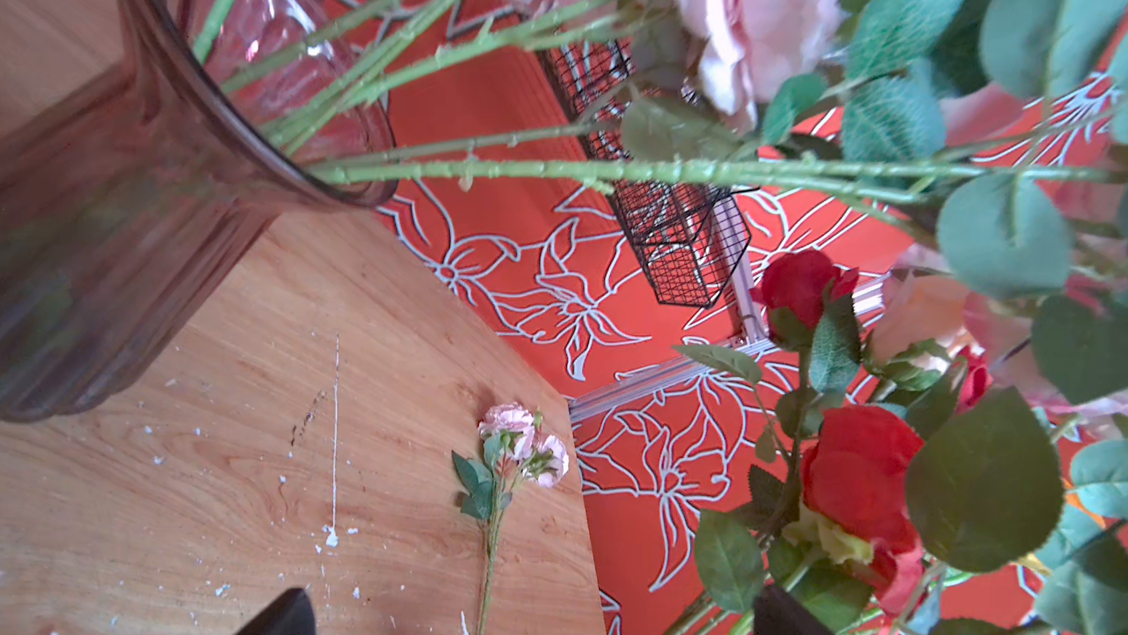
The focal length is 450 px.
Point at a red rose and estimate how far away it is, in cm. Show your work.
Location: (798, 274)
Endpoints: (792, 310), (822, 252)
Size in the image = sqrt((822 - 792)^2 + (310 - 252)^2) = 65 px
Actual size ≈ 3.8 cm
Depth = focal length * actual size / size in the image = 450 * 3.8 / 65 = 26.3 cm
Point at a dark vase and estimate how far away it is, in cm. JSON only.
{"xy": [50, 263], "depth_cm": 16.3}
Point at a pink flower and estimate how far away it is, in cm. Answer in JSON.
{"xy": [763, 12], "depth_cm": 14.0}
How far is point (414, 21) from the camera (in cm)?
16.5
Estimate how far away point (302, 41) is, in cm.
16.5
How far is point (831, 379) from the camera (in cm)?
25.7
